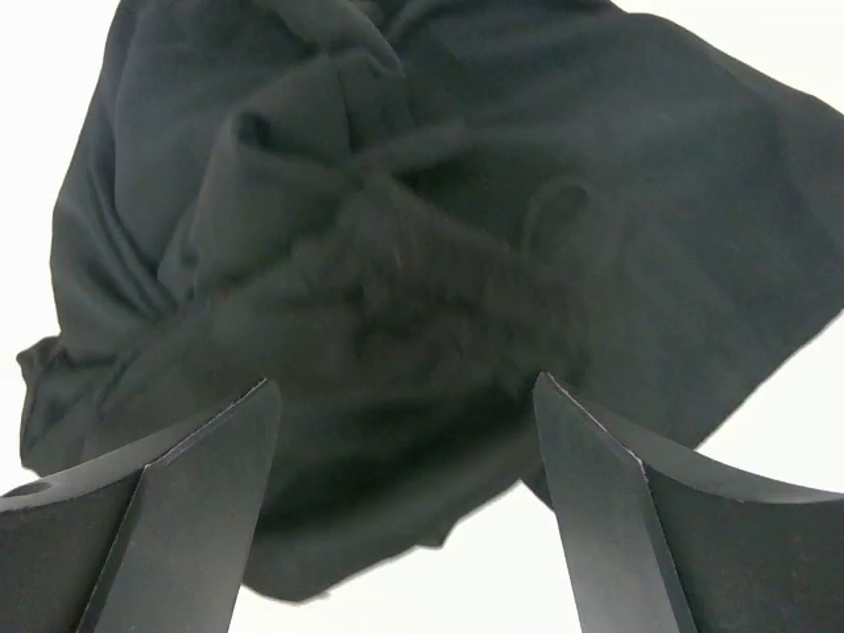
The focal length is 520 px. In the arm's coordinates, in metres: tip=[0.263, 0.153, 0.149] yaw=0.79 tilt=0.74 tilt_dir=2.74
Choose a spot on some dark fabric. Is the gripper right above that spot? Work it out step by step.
Dark fabric: at (602, 253)
Spot straight below the gripper: (492, 308)
Error right in the picture ≈ 0.052 m
Error up in the picture ≈ 0.029 m
Picture right, in the arm's axes = (cos(yaw), sin(yaw)) = (cos(0.79), sin(0.79)) = (0.704, 0.710)
Picture up, in the arm's axes = (-sin(yaw), cos(yaw)) = (-0.710, 0.704)
Move = error right * picture right + error up * picture up = 0.052 * (0.704, 0.710) + 0.029 * (-0.710, 0.704) = (0.016, 0.057) m
New position = tip + move = (0.263, 0.153) + (0.016, 0.057) = (0.279, 0.210) m
Length of the move = sqrt(0.016^2 + 0.057^2) = 0.059 m
Lined up (within 0.02 m)? 0.059 >= 0.02, so no
